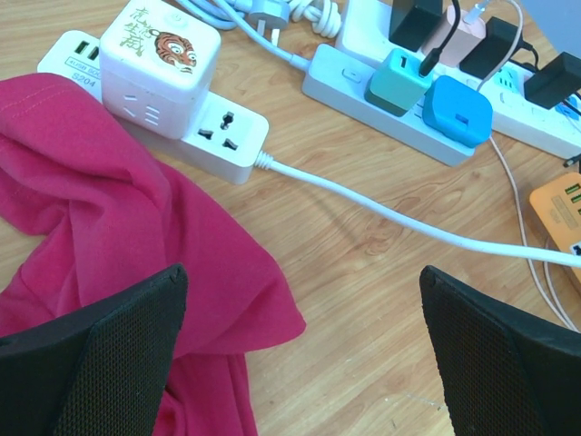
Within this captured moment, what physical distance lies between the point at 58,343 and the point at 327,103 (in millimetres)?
323

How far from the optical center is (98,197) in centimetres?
19.7

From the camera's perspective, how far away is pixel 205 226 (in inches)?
9.35

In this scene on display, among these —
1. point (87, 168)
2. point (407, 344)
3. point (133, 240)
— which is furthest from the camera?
point (407, 344)

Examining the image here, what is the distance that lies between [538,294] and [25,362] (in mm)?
413

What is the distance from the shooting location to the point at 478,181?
39.1cm

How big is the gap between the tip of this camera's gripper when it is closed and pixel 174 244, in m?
0.10

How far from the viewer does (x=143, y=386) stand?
0.11m

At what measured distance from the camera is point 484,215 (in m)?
0.38

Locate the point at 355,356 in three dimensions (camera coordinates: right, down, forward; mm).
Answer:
(49, 104, 293)

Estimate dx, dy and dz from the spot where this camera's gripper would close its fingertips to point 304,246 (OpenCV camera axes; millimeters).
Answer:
(7, 3, 163)

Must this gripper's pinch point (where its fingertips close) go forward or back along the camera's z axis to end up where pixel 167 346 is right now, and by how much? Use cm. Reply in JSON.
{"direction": "back", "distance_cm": 1.9}

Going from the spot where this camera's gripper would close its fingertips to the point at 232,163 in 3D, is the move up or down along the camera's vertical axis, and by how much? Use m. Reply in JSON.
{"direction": "up", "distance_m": 0.060}

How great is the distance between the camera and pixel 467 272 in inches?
13.72

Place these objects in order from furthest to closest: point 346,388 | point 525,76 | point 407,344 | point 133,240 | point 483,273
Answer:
point 525,76
point 483,273
point 407,344
point 346,388
point 133,240

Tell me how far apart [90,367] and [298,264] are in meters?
0.23

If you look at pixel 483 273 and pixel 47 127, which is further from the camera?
pixel 483 273

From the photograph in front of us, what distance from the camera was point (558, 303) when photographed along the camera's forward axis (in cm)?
36.4

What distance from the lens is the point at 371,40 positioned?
1.220ft

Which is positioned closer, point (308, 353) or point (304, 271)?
point (308, 353)

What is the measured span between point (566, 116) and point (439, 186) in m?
0.19

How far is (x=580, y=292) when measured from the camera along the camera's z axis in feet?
1.24

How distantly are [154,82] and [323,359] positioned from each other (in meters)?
0.21

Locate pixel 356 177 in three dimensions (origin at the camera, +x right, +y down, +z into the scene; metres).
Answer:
(0.059, -0.036, 0.349)

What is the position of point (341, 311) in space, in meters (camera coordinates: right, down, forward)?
(0.040, 0.072, 0.302)

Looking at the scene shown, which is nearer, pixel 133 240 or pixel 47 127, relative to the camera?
pixel 133 240

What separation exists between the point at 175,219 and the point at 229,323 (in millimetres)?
68
